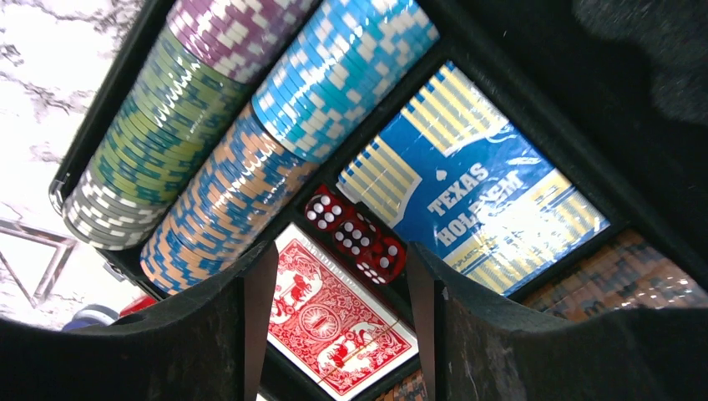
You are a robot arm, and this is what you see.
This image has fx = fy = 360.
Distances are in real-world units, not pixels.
pixel (x=305, y=192) ↔ pixel (x=690, y=44) distance: 5.3 inches.
pixel (x=649, y=283) depth value: 5.1 inches.
camera range to pixel (x=690, y=44): 3.6 inches.
range to pixel (x=305, y=192): 6.5 inches.
pixel (x=216, y=194) depth from viewpoint: 5.9 inches.
pixel (x=499, y=113) distance from viewpoint: 5.3 inches.
camera-nearest of pixel (x=506, y=72) and pixel (x=199, y=139): Pixel (x=506, y=72).
